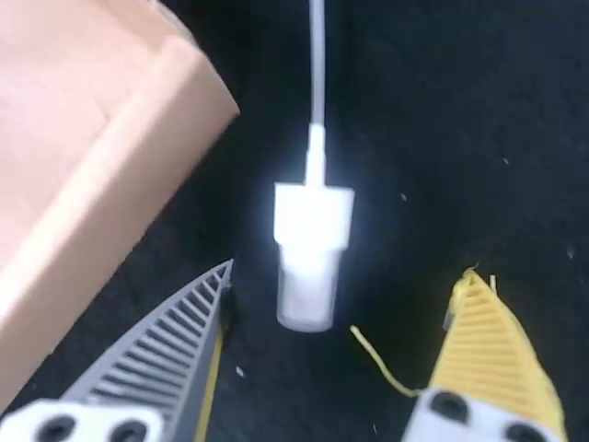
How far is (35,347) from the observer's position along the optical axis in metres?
0.129

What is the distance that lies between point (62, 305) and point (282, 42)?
0.110 metres

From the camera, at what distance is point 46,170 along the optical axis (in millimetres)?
151

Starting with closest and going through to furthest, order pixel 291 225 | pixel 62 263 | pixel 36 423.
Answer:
pixel 36 423, pixel 62 263, pixel 291 225

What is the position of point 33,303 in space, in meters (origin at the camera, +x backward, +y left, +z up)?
(-0.105, 0.063, -0.022)

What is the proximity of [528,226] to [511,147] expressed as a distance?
2.7cm

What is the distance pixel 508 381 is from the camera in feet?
0.281

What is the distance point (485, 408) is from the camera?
7.5 cm

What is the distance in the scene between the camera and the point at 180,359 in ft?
0.303

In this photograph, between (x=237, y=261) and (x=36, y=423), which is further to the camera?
(x=237, y=261)

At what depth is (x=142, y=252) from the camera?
0.489 feet

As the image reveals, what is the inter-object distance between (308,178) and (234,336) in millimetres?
61

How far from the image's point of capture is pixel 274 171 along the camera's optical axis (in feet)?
0.478

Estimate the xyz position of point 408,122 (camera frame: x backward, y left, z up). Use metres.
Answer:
(-0.142, -0.042, 0.032)

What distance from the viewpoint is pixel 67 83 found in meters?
0.150

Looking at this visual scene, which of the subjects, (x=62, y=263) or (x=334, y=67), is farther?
(x=334, y=67)

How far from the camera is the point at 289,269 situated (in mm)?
130

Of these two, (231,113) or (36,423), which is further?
(231,113)

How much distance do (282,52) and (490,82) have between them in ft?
0.232

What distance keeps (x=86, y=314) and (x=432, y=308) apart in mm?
121

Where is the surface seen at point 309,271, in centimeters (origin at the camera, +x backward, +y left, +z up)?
(-12.8, -0.8, -1.7)

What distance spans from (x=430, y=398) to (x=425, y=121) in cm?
9.4

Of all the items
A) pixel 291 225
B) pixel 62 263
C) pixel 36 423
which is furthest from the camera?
pixel 291 225
